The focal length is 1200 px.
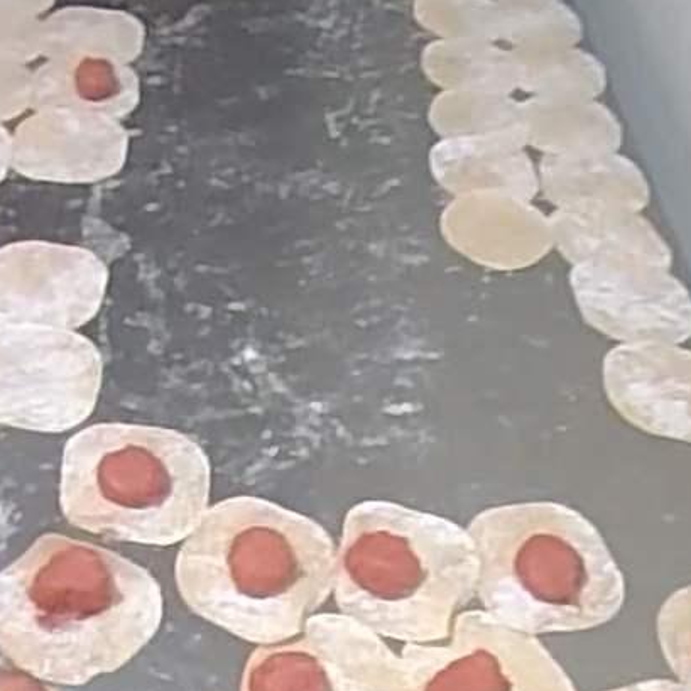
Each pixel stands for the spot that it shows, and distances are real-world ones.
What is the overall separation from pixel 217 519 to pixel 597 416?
0.818 feet

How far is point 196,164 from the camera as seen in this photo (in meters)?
0.872

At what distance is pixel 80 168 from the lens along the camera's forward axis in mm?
849

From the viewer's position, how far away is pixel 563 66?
100.3 cm

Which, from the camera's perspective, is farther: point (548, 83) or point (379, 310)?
point (548, 83)

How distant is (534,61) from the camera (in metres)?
1.005

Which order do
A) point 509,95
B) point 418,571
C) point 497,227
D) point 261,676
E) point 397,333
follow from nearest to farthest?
point 261,676 < point 418,571 < point 397,333 < point 497,227 < point 509,95

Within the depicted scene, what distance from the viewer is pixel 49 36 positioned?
944 mm

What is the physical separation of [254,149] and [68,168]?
13.8cm

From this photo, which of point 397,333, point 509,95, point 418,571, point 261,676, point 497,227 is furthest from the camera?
point 509,95

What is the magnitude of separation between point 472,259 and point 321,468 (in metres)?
0.220

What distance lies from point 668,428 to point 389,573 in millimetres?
218

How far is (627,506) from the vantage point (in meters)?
0.701

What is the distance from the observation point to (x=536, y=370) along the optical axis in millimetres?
773

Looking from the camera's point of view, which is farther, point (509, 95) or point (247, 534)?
point (509, 95)

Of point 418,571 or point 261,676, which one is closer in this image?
point 261,676

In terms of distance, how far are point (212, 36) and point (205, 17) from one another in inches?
0.85

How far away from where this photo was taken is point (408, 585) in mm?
641

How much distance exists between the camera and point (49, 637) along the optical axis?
23.21 inches

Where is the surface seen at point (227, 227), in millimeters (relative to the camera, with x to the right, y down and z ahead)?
(-82, -82, 828)

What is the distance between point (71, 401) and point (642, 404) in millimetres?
351

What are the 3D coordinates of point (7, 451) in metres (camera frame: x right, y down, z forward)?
(-0.190, 0.060, 0.666)

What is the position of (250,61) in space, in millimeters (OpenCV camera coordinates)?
(-75, -226, 955)
